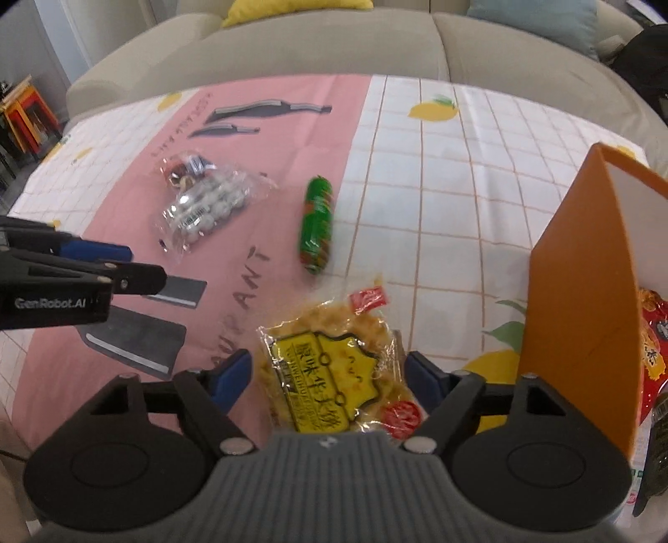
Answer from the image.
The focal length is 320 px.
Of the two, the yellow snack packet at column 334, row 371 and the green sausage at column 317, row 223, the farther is the green sausage.
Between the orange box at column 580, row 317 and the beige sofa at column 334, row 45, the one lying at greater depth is the beige sofa.
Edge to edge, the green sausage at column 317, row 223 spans 2.3 cm.
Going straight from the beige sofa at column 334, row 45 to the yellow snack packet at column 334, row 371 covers 58.7 cm.
